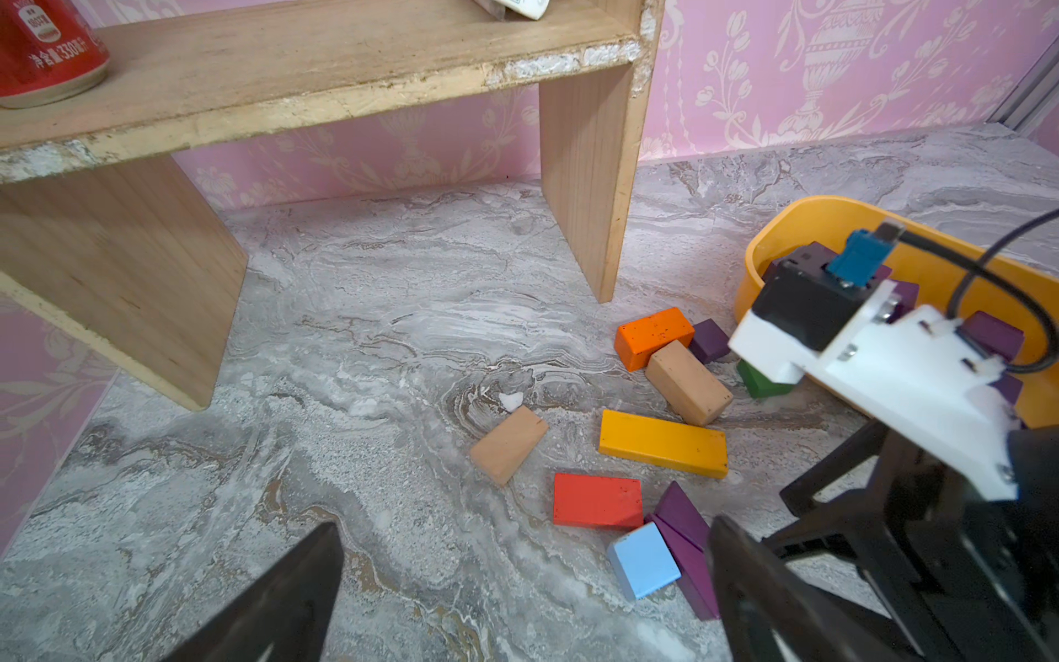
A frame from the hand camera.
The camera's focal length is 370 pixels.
Which side border of the image, left or right, has less space between it and the purple bar near (696, 582)? right
To set a cup down as far from the purple bar near (696, 582) as possible, which side of the image should it go on, right or left? left
Suppose a lens blur is added that grows stronger with distance from the camera. Which of the purple bar near (696, 582) or the orange block near (641, 336) would be more blurred? the orange block
If the image is revealed gradually from the bottom up, which of the yellow bar near (678, 447) or the light-blue block near (641, 559) appears last? the yellow bar
